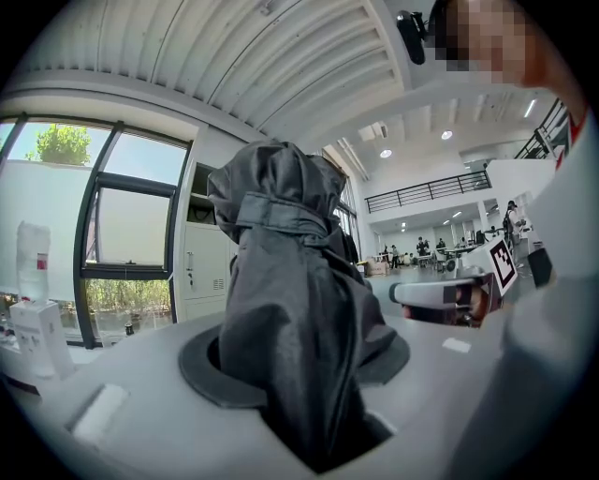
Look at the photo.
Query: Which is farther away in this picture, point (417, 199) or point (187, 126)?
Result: Point (417, 199)
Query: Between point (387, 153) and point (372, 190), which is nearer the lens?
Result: Point (387, 153)
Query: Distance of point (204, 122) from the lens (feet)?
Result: Approx. 3.8 feet
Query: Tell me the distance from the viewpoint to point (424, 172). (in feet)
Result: Approx. 15.9 feet
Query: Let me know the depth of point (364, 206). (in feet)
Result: Approx. 21.9 feet
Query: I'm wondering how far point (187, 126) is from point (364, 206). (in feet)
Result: Approx. 23.7 feet
